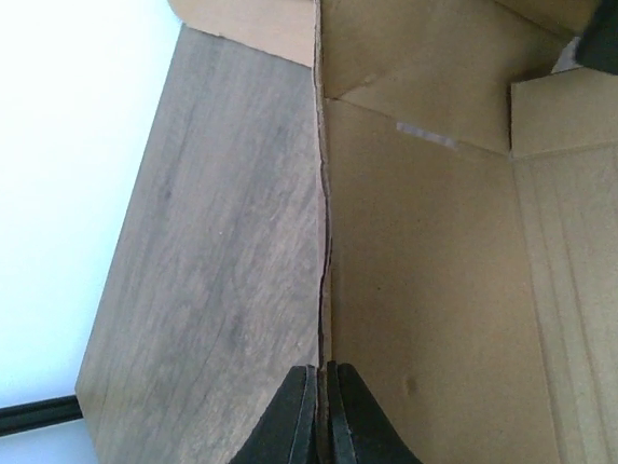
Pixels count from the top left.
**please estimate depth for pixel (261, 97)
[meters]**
roughly 0.37 meters

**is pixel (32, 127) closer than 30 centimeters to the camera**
no

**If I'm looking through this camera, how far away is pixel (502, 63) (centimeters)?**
roughly 17 centimeters

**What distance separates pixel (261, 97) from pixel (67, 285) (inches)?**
roughly 17 inches

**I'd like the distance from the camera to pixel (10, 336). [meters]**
roughly 0.58 meters

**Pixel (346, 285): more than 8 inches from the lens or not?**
no

